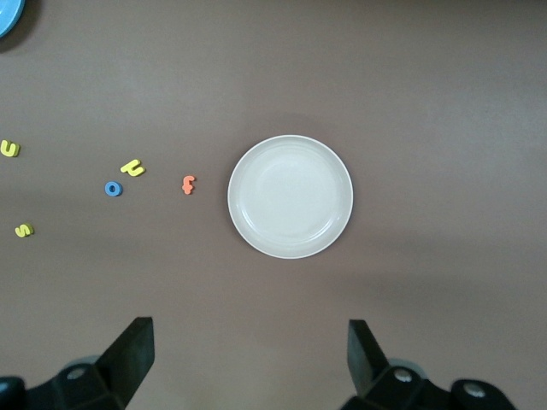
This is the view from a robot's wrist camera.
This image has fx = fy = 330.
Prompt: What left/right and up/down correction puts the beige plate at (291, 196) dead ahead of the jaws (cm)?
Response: right 4.0; up 3.1

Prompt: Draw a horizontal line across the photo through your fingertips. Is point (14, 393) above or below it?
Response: below

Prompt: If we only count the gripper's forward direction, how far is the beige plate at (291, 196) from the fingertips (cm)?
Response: 38.5

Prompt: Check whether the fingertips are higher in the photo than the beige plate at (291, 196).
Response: no

